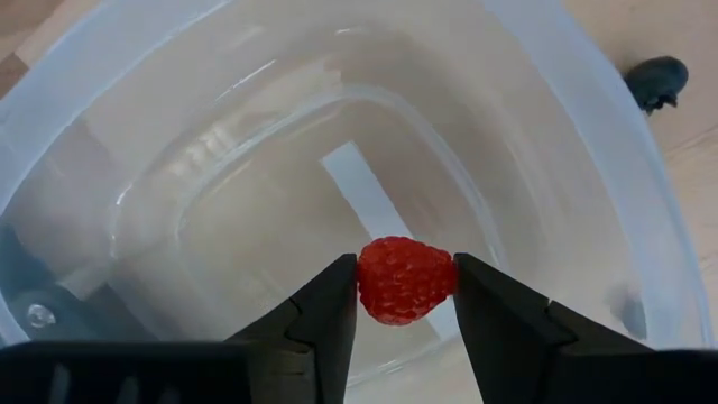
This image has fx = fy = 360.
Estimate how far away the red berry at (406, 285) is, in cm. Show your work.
Actual size: about 2.4 cm
Endpoints: (406, 237), (406, 324)
Size in pixels = 324 - 237 = 87 px
Distance from the camera = focal length * actual size / size in pixels = 360 * 2.4 / 87 = 9.9 cm
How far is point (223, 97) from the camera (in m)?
0.12
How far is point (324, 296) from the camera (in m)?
0.07
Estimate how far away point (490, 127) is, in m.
0.12
